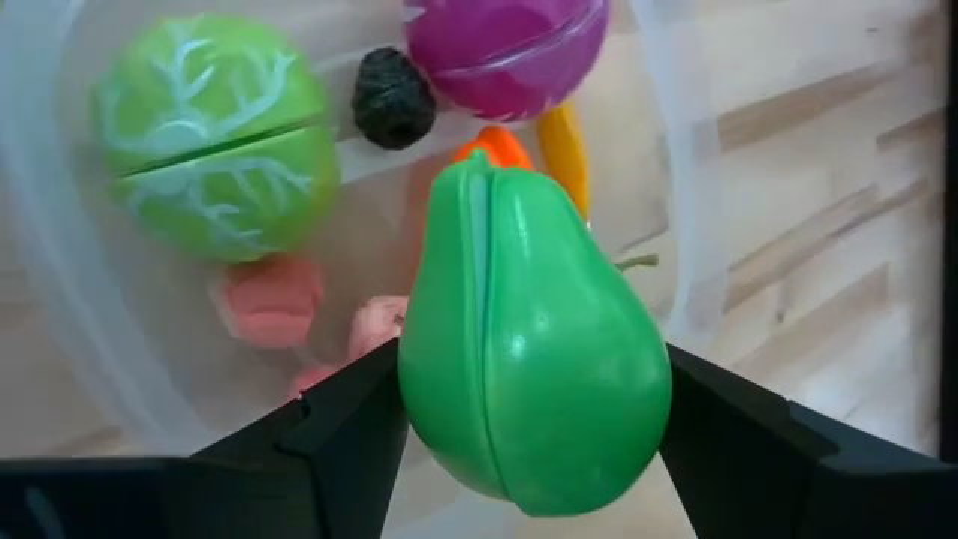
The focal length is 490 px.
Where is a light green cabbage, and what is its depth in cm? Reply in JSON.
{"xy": [217, 135], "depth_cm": 9.6}
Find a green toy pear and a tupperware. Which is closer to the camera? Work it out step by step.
Green toy pear: pixel (524, 339), depth ≈ 7.6 cm
Tupperware: pixel (62, 300), depth ≈ 12.4 cm
Compare the depths: 7.6 < 12.4
Closer to the camera: green toy pear
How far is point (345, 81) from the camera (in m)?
0.150
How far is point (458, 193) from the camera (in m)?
0.084
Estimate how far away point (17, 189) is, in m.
0.117
